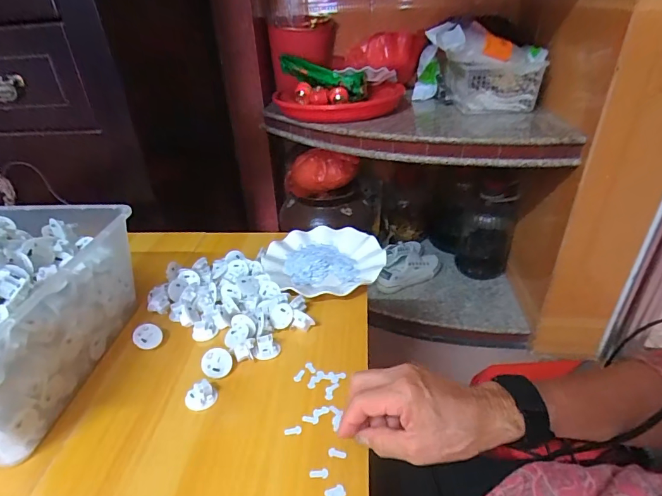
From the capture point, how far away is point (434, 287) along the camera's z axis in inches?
51.96

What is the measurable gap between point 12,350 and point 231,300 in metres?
0.244

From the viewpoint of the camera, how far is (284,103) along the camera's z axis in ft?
3.597

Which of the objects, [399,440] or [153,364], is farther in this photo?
[153,364]

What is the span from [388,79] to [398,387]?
39.88 inches

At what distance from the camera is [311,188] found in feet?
4.043

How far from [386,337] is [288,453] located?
86.2 cm

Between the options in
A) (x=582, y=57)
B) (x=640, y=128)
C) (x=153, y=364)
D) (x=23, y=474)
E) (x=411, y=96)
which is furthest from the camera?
(x=411, y=96)

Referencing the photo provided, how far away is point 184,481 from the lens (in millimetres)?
360

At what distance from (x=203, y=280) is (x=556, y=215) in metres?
0.952

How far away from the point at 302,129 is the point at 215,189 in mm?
453

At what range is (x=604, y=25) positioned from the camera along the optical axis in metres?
0.903

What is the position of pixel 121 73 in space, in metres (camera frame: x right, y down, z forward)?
(-0.484, -0.403, 0.958)

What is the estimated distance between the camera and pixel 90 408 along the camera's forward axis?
434mm

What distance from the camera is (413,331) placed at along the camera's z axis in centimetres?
120.8

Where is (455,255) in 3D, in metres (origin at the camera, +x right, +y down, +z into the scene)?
(0.434, 0.027, 1.446)

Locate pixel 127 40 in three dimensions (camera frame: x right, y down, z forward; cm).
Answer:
(-44.8, -45.5, 91.3)

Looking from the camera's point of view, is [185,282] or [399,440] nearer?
[399,440]

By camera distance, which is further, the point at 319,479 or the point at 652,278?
the point at 652,278

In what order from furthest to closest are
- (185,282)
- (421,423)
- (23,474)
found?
(185,282), (23,474), (421,423)

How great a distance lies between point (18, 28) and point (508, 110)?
1027mm

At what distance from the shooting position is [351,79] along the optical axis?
1.079m

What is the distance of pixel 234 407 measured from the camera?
428mm
